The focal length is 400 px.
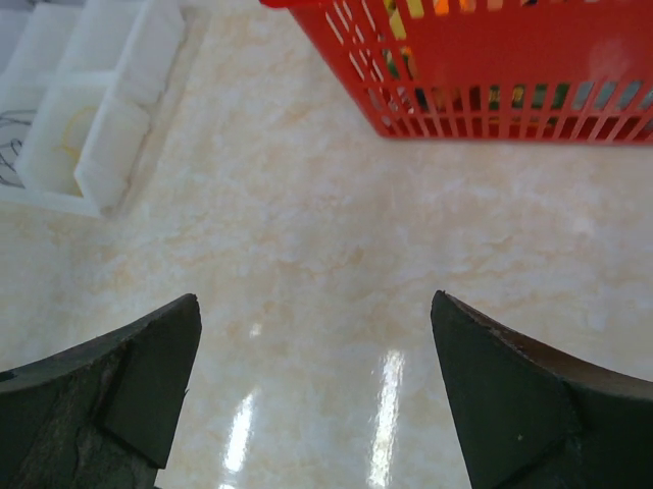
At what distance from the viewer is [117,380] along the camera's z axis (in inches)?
3.43

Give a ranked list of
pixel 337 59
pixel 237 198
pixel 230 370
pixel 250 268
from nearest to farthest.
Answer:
pixel 337 59
pixel 230 370
pixel 250 268
pixel 237 198

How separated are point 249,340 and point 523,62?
14.05 inches

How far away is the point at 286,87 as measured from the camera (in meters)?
0.522

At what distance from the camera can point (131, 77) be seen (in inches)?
21.02

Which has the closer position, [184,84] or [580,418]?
[580,418]

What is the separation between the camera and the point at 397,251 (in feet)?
1.340

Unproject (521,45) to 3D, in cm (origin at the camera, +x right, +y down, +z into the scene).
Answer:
(12.9, -13.4, 26.0)

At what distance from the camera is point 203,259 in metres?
0.486

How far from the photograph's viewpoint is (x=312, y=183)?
0.465m

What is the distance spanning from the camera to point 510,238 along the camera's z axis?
1.231 ft

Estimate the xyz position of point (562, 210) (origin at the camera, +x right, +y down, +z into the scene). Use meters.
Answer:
(0.219, -0.035, 0.367)

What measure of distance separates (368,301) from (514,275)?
139mm

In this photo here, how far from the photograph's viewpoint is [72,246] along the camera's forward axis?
0.568 meters

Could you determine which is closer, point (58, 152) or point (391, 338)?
point (391, 338)

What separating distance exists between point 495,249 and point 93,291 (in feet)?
1.637

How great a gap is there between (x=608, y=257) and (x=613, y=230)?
0.025 metres

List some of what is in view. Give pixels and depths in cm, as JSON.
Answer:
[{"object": "red basket", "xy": [510, 113], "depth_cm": 34.1}, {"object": "white tray", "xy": [154, 46], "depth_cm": 56.4}, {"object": "yellowish coil", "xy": [74, 131], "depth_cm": 57.6}]
